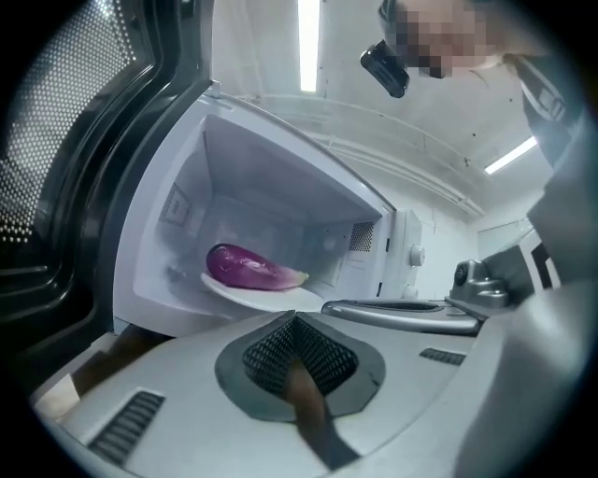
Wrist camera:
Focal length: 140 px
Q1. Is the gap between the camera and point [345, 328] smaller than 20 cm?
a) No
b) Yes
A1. b

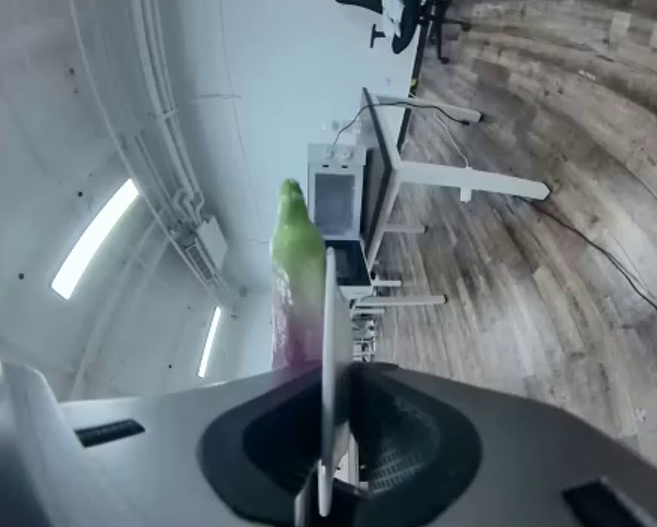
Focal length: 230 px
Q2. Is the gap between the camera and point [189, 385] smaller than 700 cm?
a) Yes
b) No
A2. a

